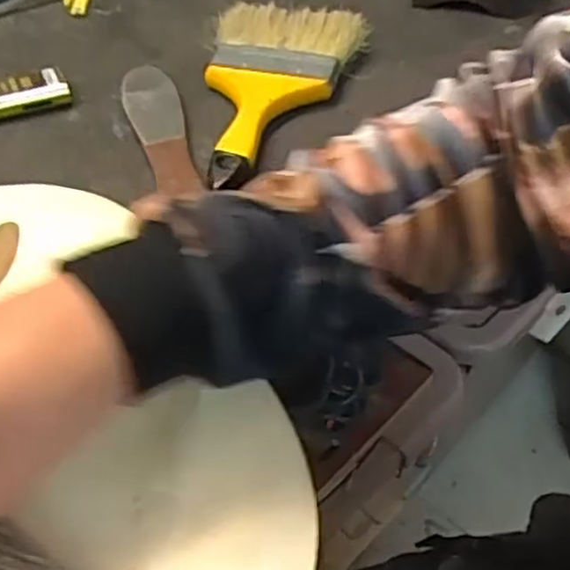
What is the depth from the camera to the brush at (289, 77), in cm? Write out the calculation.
Opposite edges: (239, 1), (239, 184)
Physical size parallel to the image plane: about 13.6 cm
Size in pixels = 184 - 1 = 183 px
Focal length: about 700 px
Depth = focal length * physical size / size in pixels = 700 * 13.6 / 183 = 52.0 cm
